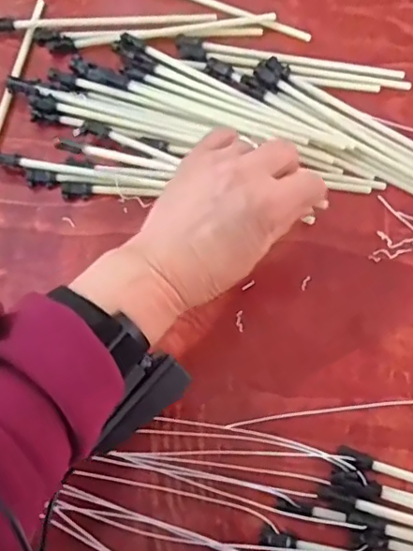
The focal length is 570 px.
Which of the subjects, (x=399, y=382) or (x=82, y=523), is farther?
(x=399, y=382)

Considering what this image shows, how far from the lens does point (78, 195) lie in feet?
1.48

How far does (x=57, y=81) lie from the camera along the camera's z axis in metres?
0.48

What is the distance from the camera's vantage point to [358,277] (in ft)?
1.39

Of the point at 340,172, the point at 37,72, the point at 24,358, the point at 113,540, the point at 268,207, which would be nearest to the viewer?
the point at 24,358

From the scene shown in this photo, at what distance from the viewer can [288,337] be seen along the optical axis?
0.40 meters

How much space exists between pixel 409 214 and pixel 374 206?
0.03m

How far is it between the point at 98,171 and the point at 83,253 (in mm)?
68

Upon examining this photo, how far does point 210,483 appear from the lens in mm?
368

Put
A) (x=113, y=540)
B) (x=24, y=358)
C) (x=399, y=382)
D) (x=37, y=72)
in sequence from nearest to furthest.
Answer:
(x=24, y=358) < (x=113, y=540) < (x=399, y=382) < (x=37, y=72)

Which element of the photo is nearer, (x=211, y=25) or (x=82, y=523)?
(x=82, y=523)

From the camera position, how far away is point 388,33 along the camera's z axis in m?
0.51

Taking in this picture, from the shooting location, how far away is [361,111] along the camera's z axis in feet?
1.56

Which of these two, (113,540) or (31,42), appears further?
(31,42)

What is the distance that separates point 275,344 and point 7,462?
0.20 m

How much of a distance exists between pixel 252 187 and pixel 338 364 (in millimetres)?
155

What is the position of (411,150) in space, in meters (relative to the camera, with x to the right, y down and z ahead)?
(0.167, -0.101, 0.460)

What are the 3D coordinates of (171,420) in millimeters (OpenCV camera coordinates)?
(-24, 99, 384)

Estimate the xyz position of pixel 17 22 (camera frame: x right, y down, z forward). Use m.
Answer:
(-0.163, -0.219, 0.511)

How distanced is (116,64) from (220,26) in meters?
0.10

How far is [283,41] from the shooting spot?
510 millimetres

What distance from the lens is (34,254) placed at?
435mm

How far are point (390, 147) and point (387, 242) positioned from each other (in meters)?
0.08
